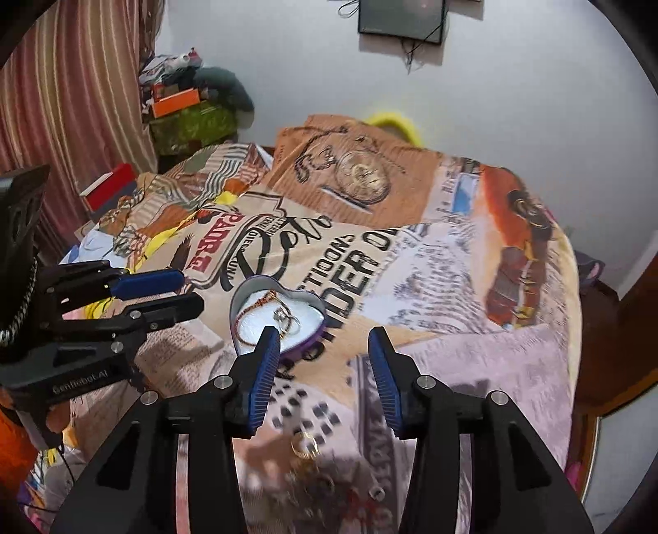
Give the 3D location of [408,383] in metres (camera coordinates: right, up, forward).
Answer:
(0.029, -0.038, 0.076)

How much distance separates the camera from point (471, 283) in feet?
1.008

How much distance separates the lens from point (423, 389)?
71mm

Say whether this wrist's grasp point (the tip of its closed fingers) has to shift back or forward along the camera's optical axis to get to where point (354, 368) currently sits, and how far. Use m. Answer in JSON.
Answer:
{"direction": "forward", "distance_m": 0.084}

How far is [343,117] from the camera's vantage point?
61.9 cm

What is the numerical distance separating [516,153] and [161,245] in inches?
58.61

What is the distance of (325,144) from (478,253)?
15.41 inches

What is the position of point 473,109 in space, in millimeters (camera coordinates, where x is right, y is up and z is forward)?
(742, 791, 877)

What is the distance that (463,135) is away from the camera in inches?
39.48

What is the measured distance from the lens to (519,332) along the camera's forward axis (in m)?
0.246

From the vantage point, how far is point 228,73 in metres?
1.085

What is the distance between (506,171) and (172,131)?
165.5 cm

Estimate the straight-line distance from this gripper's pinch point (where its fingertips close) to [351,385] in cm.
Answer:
9.1

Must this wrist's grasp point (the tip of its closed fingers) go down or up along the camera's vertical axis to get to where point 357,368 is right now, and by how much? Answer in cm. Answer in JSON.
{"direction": "down", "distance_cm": 4.9}

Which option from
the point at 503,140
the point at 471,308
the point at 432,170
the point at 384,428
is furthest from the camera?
the point at 503,140

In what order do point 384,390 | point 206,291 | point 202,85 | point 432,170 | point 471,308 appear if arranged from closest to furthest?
1. point 384,390
2. point 471,308
3. point 206,291
4. point 432,170
5. point 202,85

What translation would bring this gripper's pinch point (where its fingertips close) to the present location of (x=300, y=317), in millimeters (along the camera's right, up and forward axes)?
(-22, -10, 125)

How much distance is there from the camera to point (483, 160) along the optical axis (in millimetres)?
1040

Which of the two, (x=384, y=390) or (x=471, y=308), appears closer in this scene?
(x=384, y=390)

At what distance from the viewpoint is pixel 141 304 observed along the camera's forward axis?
122 mm

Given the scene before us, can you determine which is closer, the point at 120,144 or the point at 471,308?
the point at 471,308

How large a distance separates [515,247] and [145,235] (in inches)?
35.99

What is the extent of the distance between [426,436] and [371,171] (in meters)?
0.557

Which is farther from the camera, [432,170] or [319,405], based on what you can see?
[432,170]

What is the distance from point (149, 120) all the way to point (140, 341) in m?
1.754

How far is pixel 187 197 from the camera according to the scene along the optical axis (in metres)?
0.819

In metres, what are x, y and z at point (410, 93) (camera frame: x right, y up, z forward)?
(0.447, 0.887, 0.976)
